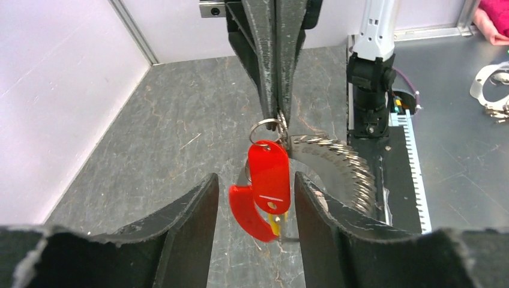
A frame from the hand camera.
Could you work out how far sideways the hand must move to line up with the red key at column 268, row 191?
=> 0.7 cm right
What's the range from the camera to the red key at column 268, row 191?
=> 14.3 cm
